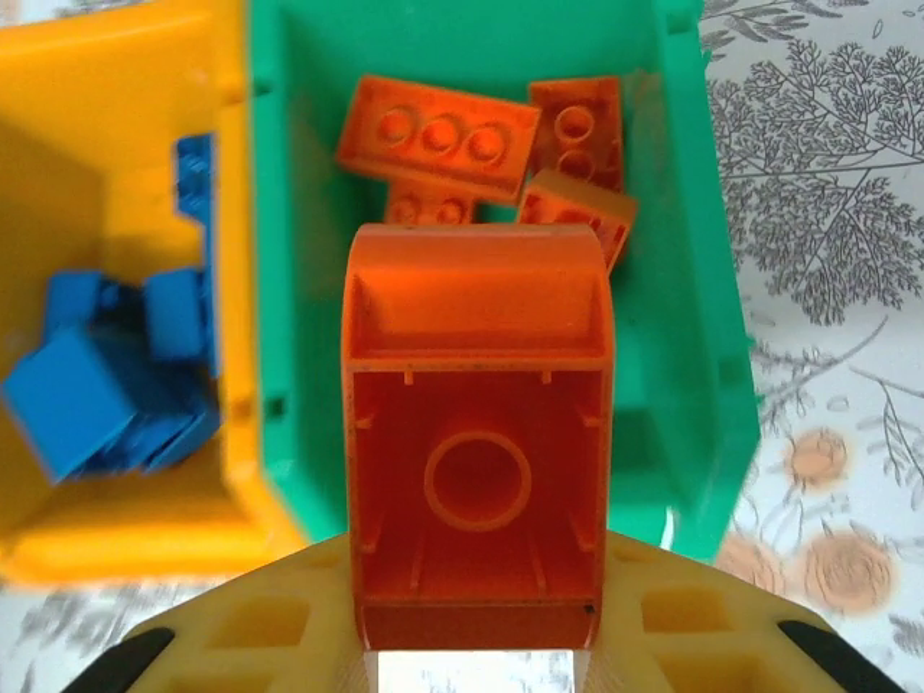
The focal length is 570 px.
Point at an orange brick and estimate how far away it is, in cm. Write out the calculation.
Pixel: (467, 143)
Edge pixels: (346, 120), (529, 157)
Size in the image = sqrt((529 - 346)^2 + (157 - 120)^2) = 187 px
Physical size: about 6.3 cm
Depth = focal length * physical size / size in the image = 570 * 6.3 / 187 = 19.2 cm
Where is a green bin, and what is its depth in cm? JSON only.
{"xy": [685, 429], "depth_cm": 15.5}
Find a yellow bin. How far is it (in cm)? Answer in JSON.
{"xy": [101, 90], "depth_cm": 18.8}
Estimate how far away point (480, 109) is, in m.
0.188
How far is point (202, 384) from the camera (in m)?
0.209
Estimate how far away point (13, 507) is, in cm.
19.0
